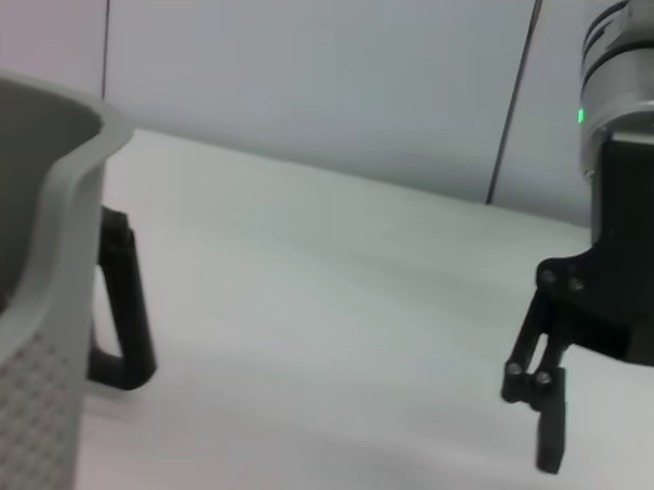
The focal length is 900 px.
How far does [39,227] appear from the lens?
0.254 m

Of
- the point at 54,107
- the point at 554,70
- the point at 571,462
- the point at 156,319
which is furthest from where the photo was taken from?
the point at 554,70

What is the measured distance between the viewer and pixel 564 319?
34.9 centimetres

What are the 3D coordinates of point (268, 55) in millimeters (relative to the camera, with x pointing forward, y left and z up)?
(843, 54, 177)

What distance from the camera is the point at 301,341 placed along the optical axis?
1.863ft

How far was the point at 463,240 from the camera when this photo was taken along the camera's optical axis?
0.755m

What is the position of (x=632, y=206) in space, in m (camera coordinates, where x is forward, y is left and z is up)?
(0.365, -0.125, 0.016)

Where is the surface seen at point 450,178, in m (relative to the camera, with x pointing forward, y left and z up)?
(0.857, -0.118, 0.064)

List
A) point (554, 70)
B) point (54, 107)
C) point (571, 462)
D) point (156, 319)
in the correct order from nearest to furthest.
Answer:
point (54, 107) → point (571, 462) → point (156, 319) → point (554, 70)

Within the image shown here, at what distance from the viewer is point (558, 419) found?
1.177 feet

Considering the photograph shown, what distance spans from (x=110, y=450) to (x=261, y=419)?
8.0 cm

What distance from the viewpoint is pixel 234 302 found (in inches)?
23.57

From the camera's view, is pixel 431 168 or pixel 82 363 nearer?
pixel 82 363

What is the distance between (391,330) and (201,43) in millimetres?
387

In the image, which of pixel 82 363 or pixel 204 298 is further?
pixel 204 298

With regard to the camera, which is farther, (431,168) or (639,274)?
(431,168)

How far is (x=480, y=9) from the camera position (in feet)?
2.605

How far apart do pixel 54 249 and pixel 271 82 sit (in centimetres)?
61.7

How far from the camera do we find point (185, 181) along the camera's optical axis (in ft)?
2.539

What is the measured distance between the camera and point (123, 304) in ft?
1.447

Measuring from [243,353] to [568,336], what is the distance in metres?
0.245

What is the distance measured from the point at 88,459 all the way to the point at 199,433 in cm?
5.6

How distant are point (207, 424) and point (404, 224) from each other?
13.12 inches
